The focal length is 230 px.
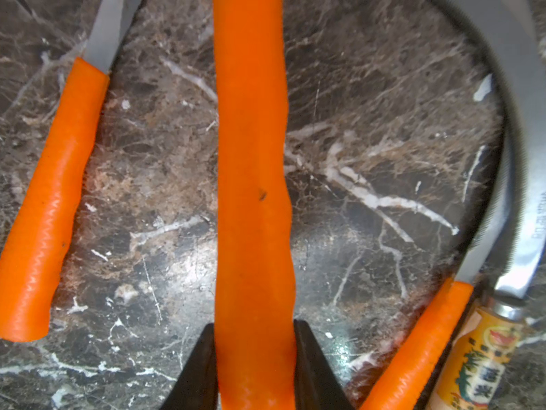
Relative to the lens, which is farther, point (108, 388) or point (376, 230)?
point (108, 388)

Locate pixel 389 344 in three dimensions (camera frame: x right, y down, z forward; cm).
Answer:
(7.6, 8.5, 15.6)

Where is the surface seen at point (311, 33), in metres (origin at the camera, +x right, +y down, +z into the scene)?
(0.017, -0.072, 0.103)

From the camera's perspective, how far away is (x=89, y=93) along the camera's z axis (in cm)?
9.7

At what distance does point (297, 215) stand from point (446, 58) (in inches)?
3.76

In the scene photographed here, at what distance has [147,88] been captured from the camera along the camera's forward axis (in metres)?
0.105

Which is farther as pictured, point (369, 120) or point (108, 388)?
point (108, 388)

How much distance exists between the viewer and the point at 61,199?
0.105 metres

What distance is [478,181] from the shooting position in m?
0.127

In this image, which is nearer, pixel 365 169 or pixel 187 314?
pixel 365 169

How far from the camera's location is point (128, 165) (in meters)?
0.115

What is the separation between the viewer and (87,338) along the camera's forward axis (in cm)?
14.4

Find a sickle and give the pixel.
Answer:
[252, 178]

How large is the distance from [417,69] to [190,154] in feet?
0.374

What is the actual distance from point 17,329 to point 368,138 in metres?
0.209

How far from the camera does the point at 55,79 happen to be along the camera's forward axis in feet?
0.335

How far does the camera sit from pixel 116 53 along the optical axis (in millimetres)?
97

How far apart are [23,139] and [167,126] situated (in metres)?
0.077
